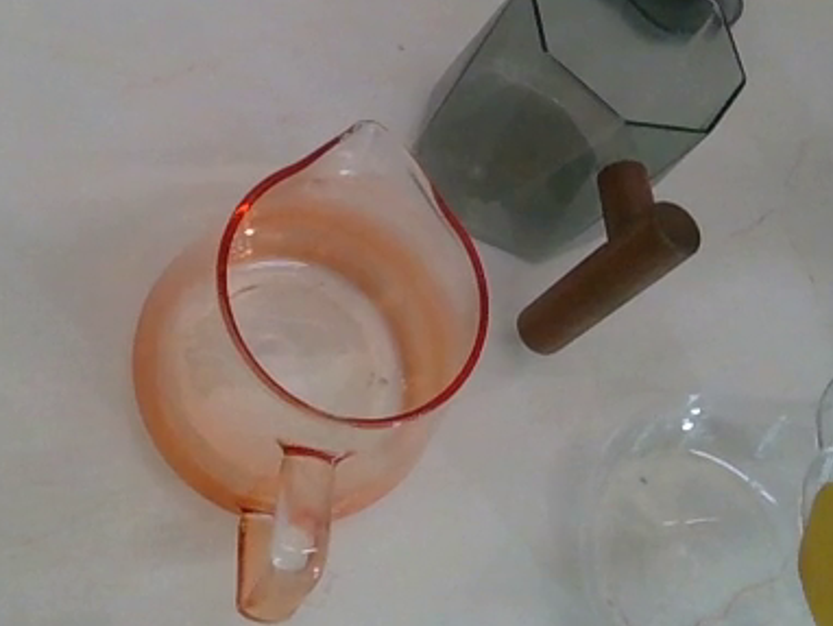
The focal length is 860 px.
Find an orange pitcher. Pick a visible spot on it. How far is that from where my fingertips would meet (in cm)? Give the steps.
Where the fingertips would meet: pixel (373, 529), depth ≈ 9.4 cm
Orange pitcher: pixel (306, 341), depth ≈ 30.5 cm
Forward = object depth − fingertip depth = 30.5 − 9.4 = 21.1 cm
Right of the fingertips ≈ -2.0 cm
Down from the fingertips ≈ 1.1 cm
Distance = √(forward² + right² + down²) = √(21.1² + (-2.0)² + 1.1²) = 21.2 cm
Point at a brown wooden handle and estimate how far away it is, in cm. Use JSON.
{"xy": [650, 234], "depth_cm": 25.4}
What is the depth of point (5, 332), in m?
0.275
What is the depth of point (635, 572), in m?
0.303
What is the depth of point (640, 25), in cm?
28.8
